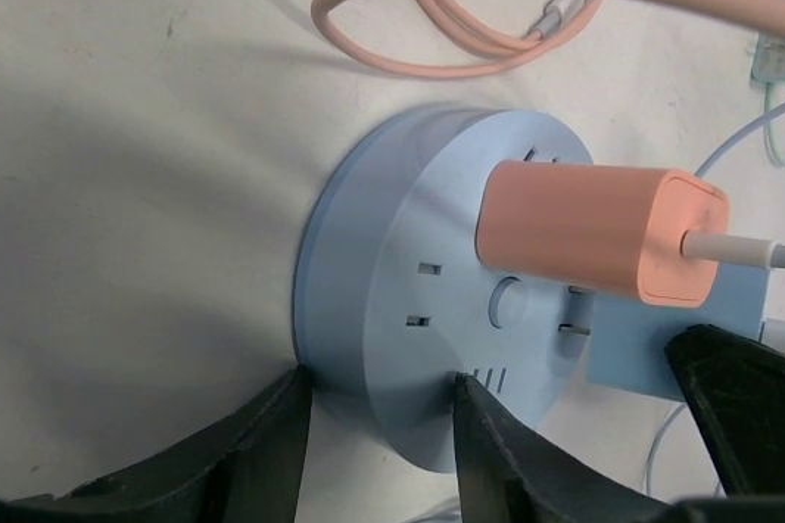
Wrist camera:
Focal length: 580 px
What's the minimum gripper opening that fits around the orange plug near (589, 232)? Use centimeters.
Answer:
Approx. 2.5 centimeters
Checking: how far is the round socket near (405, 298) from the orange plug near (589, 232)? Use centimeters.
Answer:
Approx. 4.3 centimeters
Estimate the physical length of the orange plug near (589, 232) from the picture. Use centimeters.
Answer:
Approx. 4.5 centimeters
